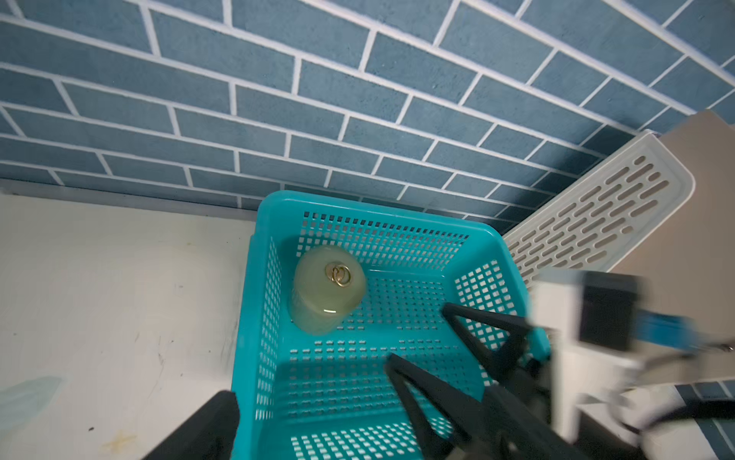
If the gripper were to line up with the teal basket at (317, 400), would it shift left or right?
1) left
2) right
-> 1
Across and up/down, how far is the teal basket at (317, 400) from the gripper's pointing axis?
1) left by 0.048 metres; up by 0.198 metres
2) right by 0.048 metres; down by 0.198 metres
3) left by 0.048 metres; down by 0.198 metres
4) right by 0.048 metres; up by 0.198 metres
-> 3
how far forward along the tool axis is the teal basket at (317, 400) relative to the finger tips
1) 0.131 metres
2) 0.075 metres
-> 1
